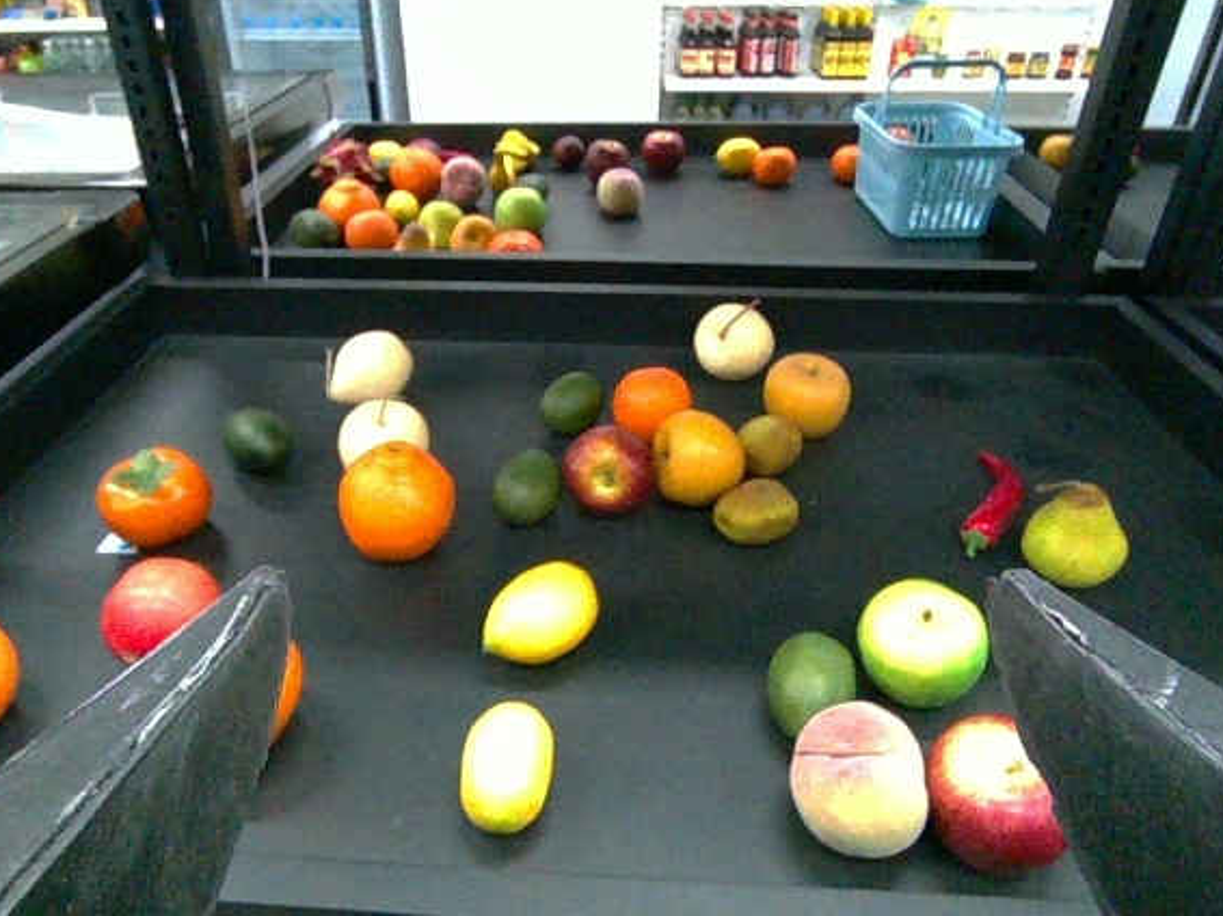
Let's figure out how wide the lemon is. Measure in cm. 6.4 cm.
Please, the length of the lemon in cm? 9.1 cm.
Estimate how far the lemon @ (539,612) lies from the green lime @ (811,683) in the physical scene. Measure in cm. 18.8 cm.
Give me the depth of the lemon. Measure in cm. 60.8 cm.
